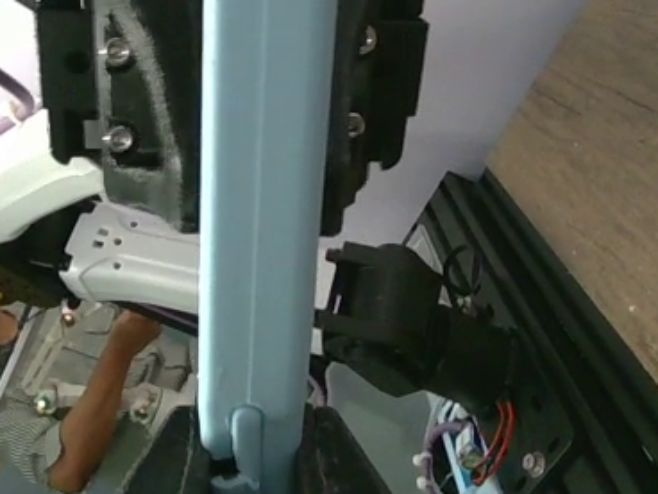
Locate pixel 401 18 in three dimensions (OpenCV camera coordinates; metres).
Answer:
(0.019, -0.062, 0.188)

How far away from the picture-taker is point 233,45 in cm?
6.7

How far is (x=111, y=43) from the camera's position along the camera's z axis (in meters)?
0.146

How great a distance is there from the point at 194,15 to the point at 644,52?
1.627 feet

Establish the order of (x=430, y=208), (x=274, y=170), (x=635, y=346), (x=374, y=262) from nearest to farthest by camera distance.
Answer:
(x=274, y=170)
(x=635, y=346)
(x=374, y=262)
(x=430, y=208)

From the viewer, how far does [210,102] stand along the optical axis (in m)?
0.070

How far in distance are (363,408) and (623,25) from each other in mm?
432

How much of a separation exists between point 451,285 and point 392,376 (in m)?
0.172

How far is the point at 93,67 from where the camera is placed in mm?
177

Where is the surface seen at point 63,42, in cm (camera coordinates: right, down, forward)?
(-6.9, -5.3, 17.2)

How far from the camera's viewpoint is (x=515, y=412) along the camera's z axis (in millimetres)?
496

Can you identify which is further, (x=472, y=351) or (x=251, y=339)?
(x=472, y=351)

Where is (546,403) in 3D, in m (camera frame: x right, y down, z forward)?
(0.137, 0.099, 0.472)

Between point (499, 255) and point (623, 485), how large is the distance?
245mm

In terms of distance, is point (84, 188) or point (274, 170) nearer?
point (274, 170)

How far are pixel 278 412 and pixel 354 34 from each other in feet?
0.293

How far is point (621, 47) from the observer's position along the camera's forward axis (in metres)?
0.570

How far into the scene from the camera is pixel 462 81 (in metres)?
0.746

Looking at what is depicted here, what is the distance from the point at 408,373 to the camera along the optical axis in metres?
0.480

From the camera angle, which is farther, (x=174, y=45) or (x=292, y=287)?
(x=174, y=45)

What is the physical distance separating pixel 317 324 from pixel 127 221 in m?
0.158

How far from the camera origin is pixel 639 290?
1.479 feet

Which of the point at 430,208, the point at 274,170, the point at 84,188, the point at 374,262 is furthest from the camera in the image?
the point at 430,208
